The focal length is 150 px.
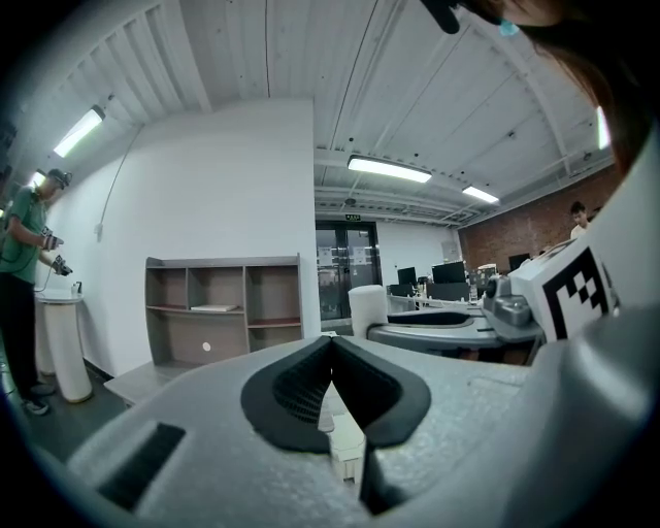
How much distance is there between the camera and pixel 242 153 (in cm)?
85.8

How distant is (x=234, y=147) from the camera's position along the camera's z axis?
0.85 m

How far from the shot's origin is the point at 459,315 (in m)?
0.12

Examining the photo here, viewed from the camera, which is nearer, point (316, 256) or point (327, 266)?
point (316, 256)

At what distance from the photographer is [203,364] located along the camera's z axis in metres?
0.64

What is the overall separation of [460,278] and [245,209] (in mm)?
2496

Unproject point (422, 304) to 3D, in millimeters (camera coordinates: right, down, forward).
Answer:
(1656, 779, 2528)

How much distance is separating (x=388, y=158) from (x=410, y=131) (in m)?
0.55

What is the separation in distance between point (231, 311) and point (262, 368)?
705 millimetres

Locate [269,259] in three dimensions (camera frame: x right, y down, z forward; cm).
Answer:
(-32.1, -1.3, 78.8)

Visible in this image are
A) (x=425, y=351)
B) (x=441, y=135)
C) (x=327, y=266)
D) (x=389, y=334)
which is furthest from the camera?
(x=327, y=266)

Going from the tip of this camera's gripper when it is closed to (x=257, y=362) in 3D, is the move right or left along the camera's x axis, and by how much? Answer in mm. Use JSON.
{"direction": "left", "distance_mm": 46}

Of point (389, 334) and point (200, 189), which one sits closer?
point (389, 334)

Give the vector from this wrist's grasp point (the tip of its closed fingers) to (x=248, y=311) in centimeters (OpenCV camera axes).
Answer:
(-38.5, 17.6, 53.5)

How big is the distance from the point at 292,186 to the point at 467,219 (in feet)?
18.21

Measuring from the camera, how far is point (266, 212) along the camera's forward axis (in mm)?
838

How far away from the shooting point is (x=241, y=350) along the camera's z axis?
702 millimetres

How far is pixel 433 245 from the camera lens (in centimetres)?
411.0

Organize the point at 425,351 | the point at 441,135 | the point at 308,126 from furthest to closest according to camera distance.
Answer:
the point at 441,135 → the point at 308,126 → the point at 425,351

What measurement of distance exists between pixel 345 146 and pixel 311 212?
159.1 centimetres

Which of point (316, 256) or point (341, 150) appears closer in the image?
point (316, 256)

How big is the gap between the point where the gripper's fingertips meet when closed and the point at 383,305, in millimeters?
48

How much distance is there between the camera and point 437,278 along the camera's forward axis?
219.8 cm

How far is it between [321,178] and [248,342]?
99.29 inches

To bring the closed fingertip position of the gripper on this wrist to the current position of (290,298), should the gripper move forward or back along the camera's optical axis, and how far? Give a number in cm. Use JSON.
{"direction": "forward", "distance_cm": 68.3}

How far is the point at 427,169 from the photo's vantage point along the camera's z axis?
7.313 feet

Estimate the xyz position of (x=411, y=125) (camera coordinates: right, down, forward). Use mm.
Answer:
(991, -1668, 1404)
